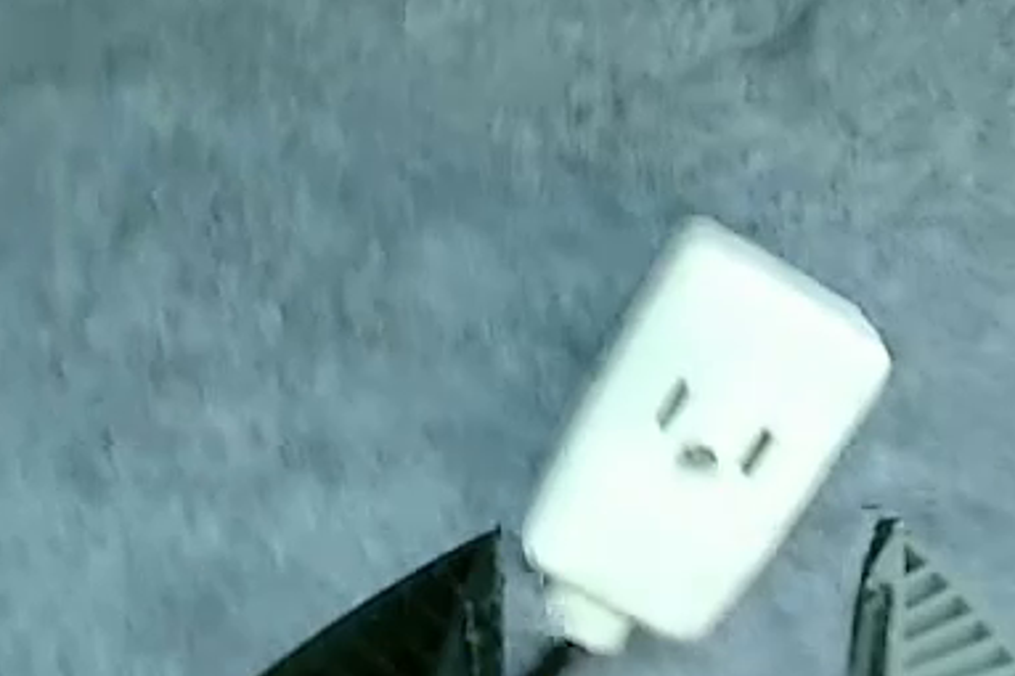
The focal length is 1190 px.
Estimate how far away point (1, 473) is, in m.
0.18
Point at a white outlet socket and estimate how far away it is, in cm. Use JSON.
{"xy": [703, 430], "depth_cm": 14.9}
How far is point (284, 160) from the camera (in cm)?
16.2
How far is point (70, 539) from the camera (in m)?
0.18
